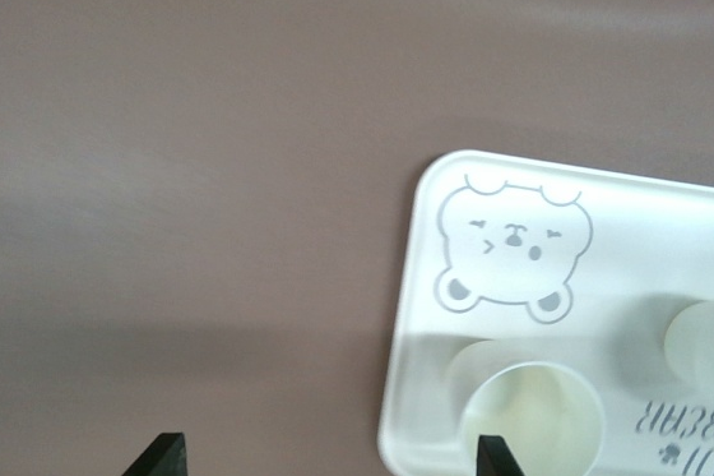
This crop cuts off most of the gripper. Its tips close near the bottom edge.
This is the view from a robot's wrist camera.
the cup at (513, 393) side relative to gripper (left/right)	right
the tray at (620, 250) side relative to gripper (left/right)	right
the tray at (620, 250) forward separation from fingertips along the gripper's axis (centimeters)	17.0
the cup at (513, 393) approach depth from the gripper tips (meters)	0.167
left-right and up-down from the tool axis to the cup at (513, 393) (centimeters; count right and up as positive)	11.2, -3.3
